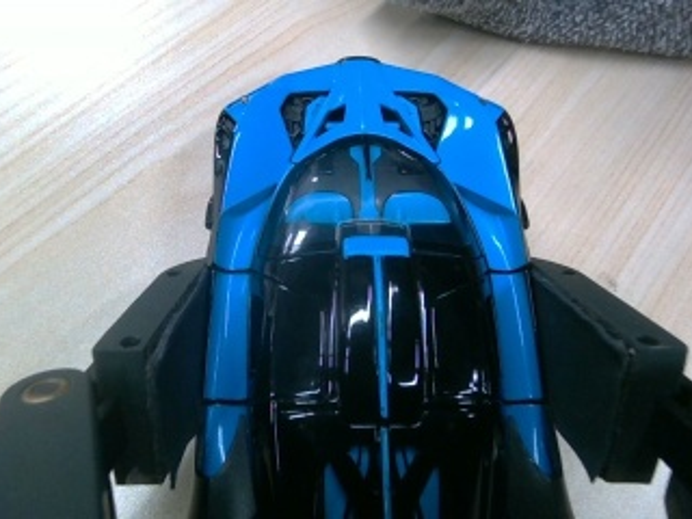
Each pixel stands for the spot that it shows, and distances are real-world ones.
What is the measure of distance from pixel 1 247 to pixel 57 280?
0.018 m

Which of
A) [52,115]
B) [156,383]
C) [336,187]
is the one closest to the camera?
[156,383]

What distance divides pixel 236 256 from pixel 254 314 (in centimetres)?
1.1

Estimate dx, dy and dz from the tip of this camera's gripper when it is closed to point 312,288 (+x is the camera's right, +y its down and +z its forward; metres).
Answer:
(-0.009, -0.003, -0.037)

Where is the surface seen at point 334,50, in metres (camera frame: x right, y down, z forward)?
(-0.004, -0.066, 0.149)

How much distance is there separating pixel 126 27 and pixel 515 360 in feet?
0.482

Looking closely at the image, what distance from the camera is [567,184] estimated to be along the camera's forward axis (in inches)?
5.51

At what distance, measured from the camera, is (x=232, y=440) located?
2.95 inches

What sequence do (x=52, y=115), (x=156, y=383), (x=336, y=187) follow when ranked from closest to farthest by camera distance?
1. (x=156, y=383)
2. (x=336, y=187)
3. (x=52, y=115)

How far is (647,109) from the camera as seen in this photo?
0.510 ft

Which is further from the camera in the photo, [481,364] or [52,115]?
[52,115]

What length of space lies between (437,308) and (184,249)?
0.228ft

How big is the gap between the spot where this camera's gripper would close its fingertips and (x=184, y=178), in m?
0.057

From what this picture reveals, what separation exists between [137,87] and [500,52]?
11.6 cm

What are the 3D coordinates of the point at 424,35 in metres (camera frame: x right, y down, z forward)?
(0.026, -0.074, 0.156)

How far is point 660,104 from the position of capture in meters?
0.157

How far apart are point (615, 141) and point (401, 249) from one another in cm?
10.8

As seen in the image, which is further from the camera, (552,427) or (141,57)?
(141,57)

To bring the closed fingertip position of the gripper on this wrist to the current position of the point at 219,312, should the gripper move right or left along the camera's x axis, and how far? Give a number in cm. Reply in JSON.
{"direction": "left", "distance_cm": 2.5}

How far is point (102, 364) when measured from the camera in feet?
0.203

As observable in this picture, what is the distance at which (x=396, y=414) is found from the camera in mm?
71

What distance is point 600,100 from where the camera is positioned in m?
0.154

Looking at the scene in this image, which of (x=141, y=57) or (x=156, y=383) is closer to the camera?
(x=156, y=383)

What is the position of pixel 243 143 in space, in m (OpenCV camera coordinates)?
(-0.020, -0.023, 0.091)

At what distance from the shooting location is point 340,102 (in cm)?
9.6

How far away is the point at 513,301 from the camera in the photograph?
0.272 feet

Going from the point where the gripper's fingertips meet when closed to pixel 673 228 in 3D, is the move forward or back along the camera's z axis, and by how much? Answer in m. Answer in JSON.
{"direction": "forward", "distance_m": 0.025}
